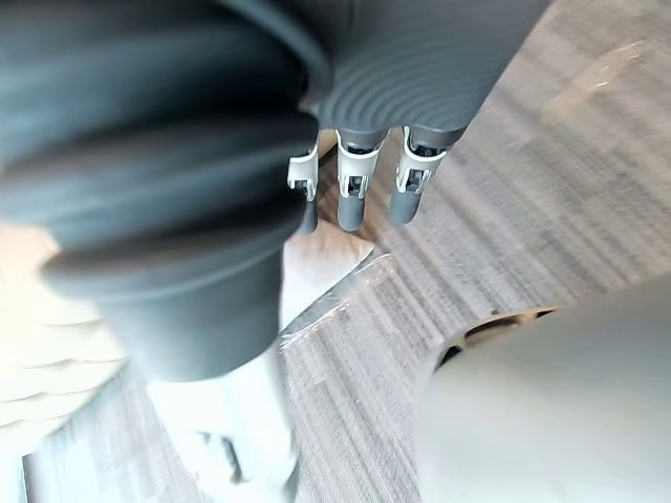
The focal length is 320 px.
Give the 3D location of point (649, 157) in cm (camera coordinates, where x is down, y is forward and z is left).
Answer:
(-15.3, 44.9, -46.2)

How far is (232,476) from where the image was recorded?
13.9 cm

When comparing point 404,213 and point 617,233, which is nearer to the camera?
point 404,213

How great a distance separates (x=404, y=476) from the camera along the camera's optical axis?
0.57 metres

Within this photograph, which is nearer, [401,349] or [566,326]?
[566,326]

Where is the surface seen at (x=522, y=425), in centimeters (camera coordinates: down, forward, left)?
(6.5, 12.7, -7.8)

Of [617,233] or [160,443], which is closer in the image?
[617,233]

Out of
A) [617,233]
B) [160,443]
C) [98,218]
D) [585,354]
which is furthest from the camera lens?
[160,443]

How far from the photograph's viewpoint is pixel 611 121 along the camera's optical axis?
18.74 inches

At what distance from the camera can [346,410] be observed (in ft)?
2.08

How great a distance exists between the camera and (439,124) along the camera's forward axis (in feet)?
0.24

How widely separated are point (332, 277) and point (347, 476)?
0.39m

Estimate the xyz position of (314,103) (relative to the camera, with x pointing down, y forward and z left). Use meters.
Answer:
(-0.027, 0.054, 0.002)

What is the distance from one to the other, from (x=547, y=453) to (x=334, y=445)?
0.61m

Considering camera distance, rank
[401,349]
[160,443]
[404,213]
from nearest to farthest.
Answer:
1. [404,213]
2. [401,349]
3. [160,443]

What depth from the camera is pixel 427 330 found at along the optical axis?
1.874 feet

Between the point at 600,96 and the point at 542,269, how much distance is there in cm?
28.1

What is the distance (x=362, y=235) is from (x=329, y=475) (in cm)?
48.9

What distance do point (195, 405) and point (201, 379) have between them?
0.02m

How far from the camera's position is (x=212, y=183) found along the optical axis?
0.148 ft

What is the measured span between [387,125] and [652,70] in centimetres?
66.0

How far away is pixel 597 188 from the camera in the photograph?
0.47 meters

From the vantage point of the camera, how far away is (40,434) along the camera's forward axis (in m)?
1.05
